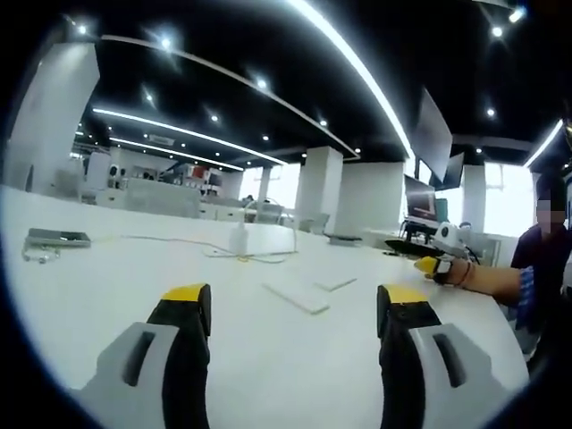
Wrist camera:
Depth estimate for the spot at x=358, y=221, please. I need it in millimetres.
~4636 millimetres
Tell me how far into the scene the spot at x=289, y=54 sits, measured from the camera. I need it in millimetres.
~1921 millimetres
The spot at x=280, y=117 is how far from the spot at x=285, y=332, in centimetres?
~403.7 centimetres
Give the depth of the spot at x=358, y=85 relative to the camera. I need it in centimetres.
~232.3 centimetres
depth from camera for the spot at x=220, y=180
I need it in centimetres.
~585.2 centimetres
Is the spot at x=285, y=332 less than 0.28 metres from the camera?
yes
